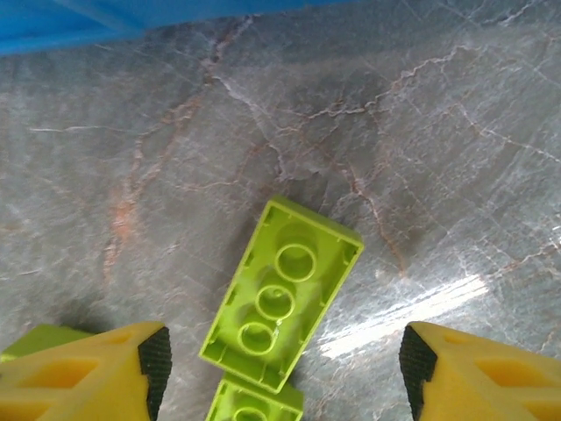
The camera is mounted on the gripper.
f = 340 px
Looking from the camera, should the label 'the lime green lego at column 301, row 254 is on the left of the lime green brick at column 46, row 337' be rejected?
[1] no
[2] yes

2

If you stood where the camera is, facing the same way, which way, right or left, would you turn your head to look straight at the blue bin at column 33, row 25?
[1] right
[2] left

2

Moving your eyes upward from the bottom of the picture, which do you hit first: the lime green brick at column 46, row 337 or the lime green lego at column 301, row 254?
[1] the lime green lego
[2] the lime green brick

2

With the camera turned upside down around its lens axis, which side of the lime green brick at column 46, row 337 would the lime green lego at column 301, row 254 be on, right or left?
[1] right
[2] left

2

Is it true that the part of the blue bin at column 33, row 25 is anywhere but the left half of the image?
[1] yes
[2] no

2

